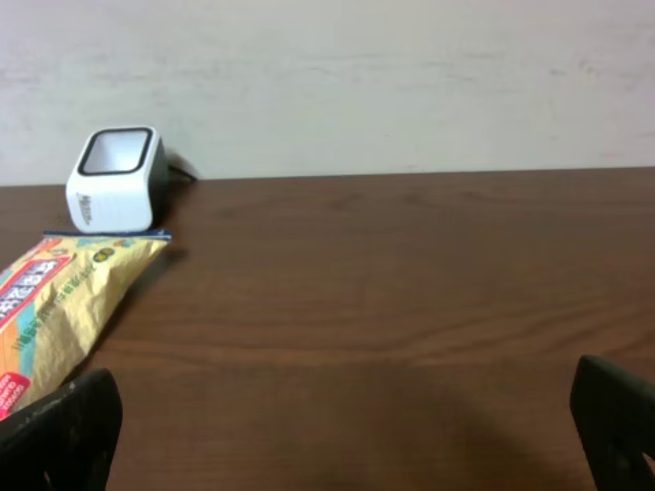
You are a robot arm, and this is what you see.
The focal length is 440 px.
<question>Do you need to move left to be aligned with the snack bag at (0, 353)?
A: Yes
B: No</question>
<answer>A</answer>
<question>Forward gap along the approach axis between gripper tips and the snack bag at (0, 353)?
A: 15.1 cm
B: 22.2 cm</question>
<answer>A</answer>
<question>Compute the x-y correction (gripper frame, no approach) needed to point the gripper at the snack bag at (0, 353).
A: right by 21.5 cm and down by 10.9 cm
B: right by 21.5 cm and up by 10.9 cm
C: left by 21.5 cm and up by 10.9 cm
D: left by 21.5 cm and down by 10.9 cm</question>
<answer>D</answer>
